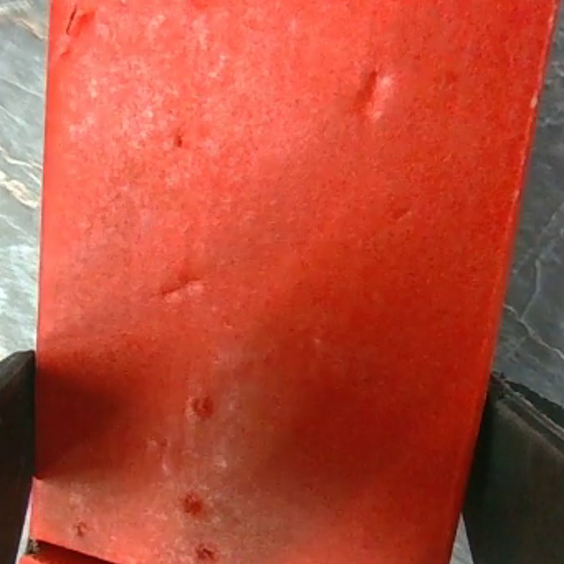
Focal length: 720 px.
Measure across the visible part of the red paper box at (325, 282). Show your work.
Actual size ≈ 7.9 cm
Edge pixels: (40, 270), (502, 290)
Apparent size = √((502 - 40)² + (290 - 270)²) = 462 px
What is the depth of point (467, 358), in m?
0.111
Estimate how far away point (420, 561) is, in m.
0.120
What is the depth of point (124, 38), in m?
0.115
